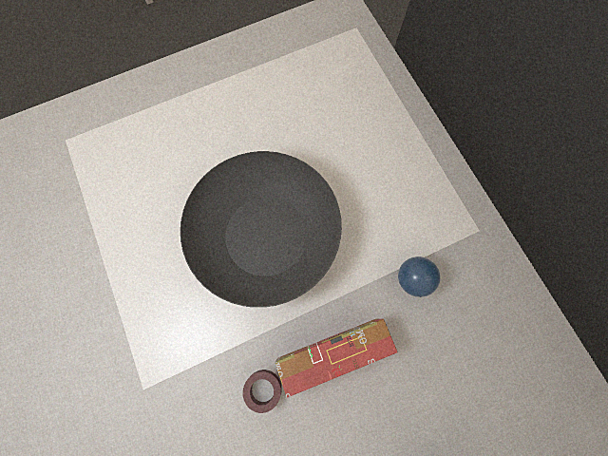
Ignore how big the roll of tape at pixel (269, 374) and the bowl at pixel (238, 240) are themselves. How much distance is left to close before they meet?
roughly 4 inches

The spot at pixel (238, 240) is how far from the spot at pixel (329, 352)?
roughly 8 inches

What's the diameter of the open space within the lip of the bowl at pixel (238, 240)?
roughly 8 inches

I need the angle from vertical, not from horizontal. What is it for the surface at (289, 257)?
roughly 90 deg

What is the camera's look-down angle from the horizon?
roughly 76 deg

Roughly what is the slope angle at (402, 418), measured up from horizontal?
roughly 0 deg

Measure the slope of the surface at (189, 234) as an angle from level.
roughly 68 deg

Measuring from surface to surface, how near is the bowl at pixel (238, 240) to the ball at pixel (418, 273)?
roughly 4 inches

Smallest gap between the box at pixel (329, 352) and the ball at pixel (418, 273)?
roughly 2 inches

